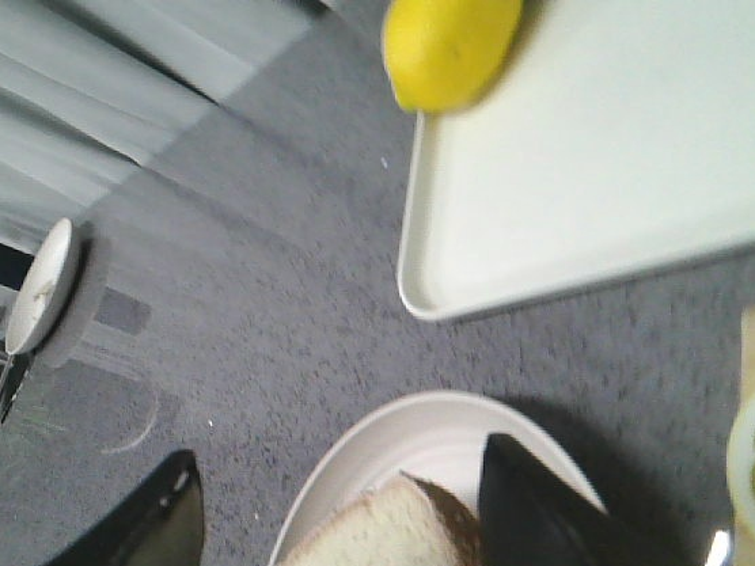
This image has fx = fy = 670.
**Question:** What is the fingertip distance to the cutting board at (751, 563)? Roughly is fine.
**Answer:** 13 centimeters.

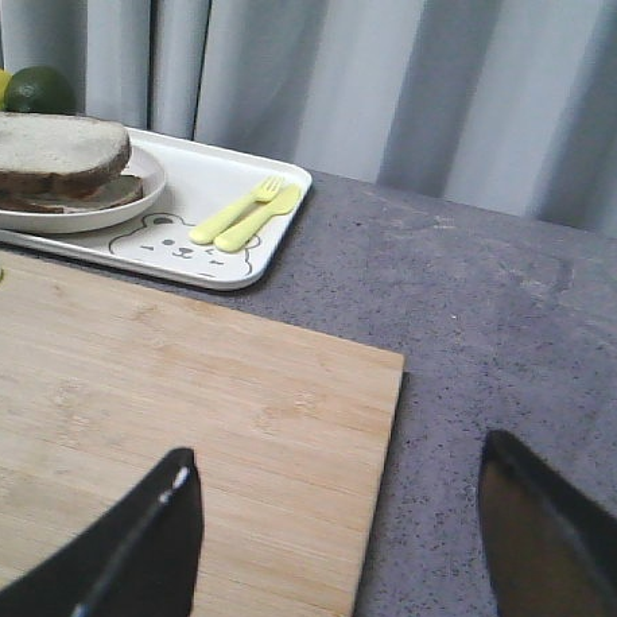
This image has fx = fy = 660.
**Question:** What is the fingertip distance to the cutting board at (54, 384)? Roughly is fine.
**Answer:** 29 centimeters.

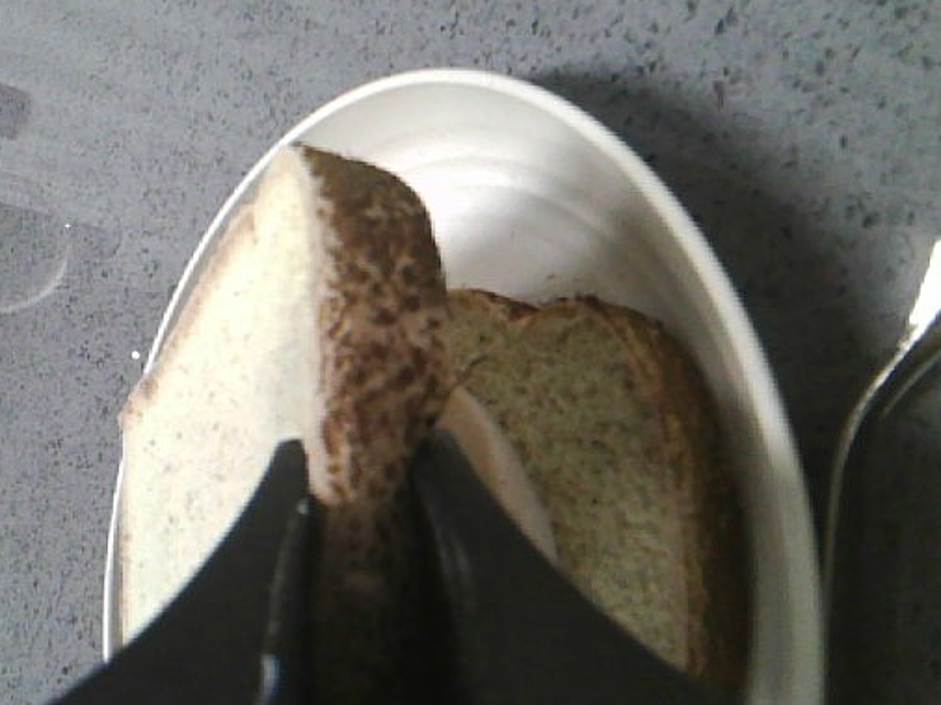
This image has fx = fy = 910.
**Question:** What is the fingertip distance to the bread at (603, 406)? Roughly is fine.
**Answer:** 4 centimeters.

